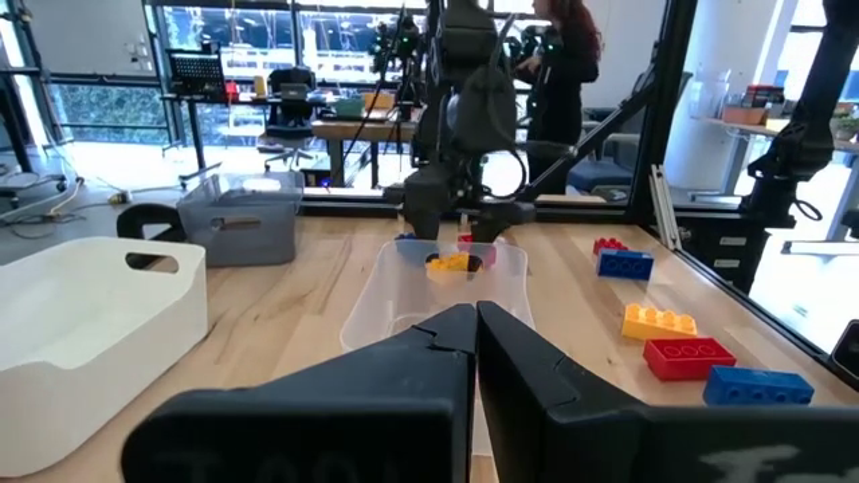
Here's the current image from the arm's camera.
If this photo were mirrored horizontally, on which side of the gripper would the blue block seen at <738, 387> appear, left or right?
Left.

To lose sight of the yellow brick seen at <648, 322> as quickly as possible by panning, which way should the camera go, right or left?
Left.

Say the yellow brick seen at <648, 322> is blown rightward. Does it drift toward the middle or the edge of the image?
The edge.

